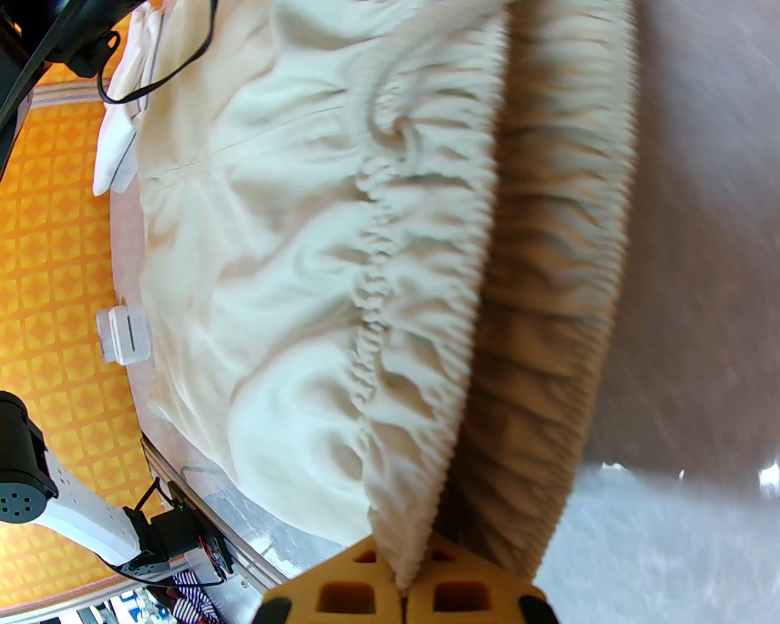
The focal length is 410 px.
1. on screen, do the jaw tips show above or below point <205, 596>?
above
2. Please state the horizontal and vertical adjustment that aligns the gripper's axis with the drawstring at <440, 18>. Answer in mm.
right 10 mm; up 122 mm
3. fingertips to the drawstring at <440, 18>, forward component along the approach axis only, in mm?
54 mm
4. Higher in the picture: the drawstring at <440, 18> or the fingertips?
the drawstring at <440, 18>
